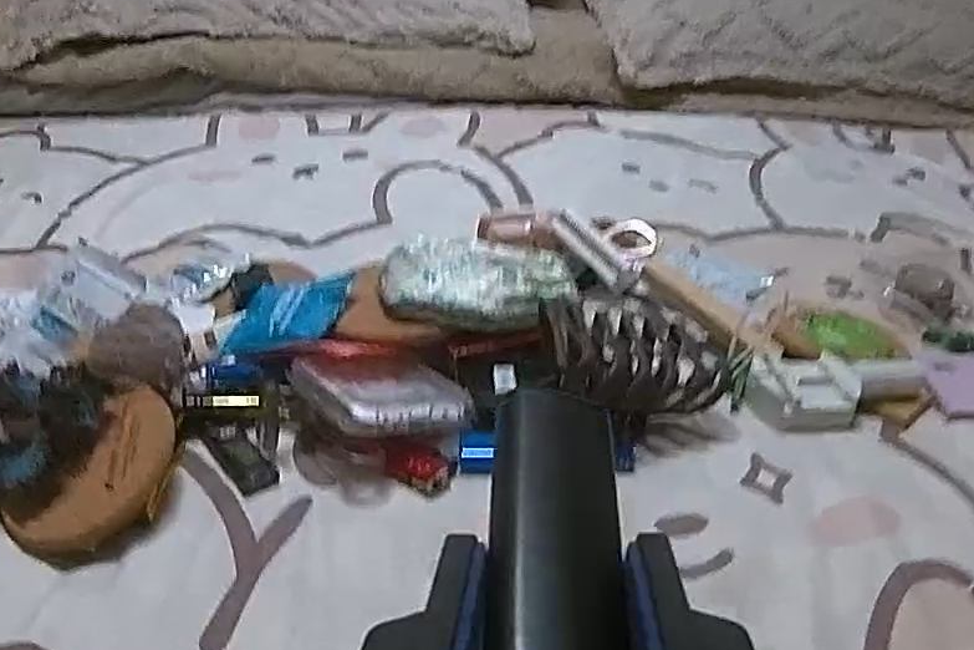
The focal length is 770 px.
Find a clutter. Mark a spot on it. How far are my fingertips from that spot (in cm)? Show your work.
Where the fingertips would meet: at (548, 565), depth ≈ 13.1 cm
Clutter: at (464, 283), depth ≈ 39.8 cm
Ahead = object depth − fingertip depth = 39.8 − 13.1 = 26.7 cm
Right of the fingertips ≈ -4.4 cm
Down from the fingertips ≈ -7.8 cm
Distance = √(ahead² + right² + down²) = √(26.7² + (-4.4)² + (-7.8)²) = 28.2 cm
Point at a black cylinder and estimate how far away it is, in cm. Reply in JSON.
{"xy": [554, 609], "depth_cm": 10.6}
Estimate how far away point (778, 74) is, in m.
0.902
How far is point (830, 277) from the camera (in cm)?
55.2
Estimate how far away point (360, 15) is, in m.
0.805
